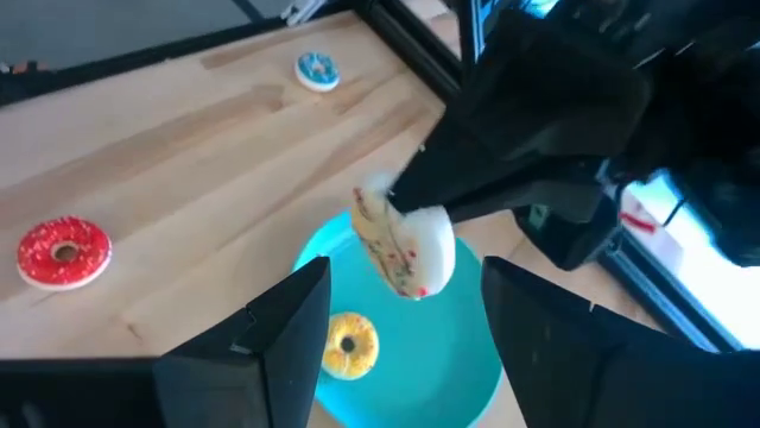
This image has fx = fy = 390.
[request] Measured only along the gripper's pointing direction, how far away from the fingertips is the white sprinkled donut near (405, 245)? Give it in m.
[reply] roughly 0.024m
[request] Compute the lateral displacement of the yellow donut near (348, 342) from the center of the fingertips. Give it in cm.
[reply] 3.4cm left
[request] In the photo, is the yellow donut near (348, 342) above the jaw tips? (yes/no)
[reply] no
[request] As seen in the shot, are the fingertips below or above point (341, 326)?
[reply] above
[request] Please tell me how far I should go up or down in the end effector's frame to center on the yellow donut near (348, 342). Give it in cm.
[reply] 14.1cm down
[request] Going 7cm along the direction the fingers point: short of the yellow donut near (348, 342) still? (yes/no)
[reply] yes
